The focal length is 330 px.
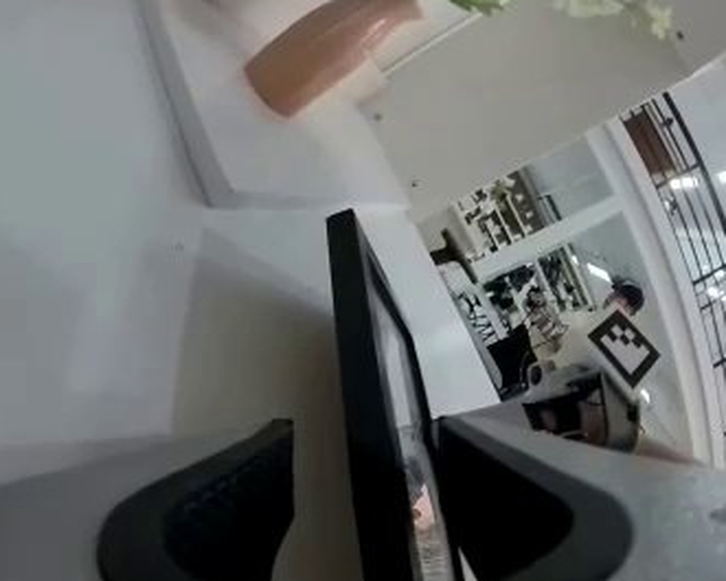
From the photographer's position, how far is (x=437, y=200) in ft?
1.627

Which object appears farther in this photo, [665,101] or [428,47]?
[665,101]

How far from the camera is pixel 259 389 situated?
13.8cm

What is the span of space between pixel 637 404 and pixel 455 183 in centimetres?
38.8

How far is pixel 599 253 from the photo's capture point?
3504 mm

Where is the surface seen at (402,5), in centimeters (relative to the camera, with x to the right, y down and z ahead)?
(2.6, -19.0, 17.4)

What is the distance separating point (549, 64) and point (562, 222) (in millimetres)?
3763

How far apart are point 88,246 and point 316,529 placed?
0.465 feet

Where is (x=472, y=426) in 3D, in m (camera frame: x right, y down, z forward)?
(0.035, 0.044, 0.101)

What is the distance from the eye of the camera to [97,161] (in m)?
0.105

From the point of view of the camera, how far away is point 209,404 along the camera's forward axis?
4.48 inches

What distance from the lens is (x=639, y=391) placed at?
189 millimetres

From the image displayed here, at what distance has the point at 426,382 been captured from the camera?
29.1 centimetres

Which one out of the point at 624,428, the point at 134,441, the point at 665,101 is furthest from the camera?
the point at 665,101

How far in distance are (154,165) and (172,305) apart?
0.221 ft

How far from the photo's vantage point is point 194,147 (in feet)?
0.494

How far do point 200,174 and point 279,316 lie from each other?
8.3 cm

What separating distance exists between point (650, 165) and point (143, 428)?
16.010ft

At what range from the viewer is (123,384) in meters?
0.090

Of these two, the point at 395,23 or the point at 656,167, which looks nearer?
the point at 395,23

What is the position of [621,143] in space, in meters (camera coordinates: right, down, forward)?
(2.986, -1.640, 2.990)

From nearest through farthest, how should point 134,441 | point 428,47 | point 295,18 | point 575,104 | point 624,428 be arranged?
point 134,441
point 624,428
point 295,18
point 575,104
point 428,47

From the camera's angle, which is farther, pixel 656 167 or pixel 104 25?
pixel 656 167
